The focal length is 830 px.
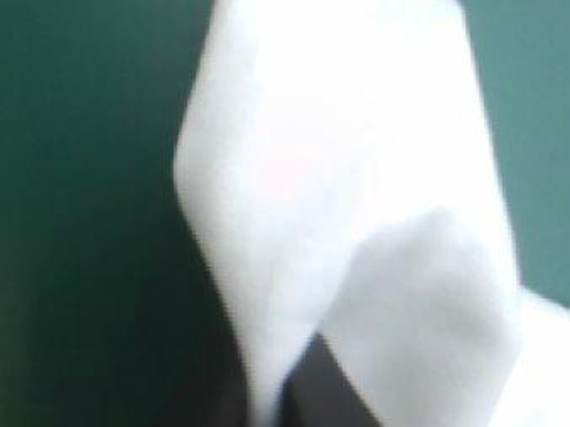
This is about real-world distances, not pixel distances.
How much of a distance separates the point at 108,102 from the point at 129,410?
59 mm

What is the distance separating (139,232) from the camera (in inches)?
6.27

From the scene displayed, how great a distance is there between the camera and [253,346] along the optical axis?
11.3 centimetres

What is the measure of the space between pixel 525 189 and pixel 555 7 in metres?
0.04

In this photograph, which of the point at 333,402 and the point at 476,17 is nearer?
the point at 333,402

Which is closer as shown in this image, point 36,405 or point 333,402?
point 333,402

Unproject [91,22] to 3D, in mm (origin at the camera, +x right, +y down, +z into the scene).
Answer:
(-37, -37, 157)

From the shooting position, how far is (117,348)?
160 millimetres

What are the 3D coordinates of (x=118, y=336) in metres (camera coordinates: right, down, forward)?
(-0.032, 0.023, 0.160)

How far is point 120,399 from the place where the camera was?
0.16m

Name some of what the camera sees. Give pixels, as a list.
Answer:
- T-shirt (339, 145)

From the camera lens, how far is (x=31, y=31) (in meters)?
0.16

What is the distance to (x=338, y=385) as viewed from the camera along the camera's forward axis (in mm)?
100

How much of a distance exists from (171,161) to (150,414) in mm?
48

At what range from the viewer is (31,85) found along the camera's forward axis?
0.16 meters

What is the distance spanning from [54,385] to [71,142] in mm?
46

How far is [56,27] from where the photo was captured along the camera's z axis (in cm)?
15.7
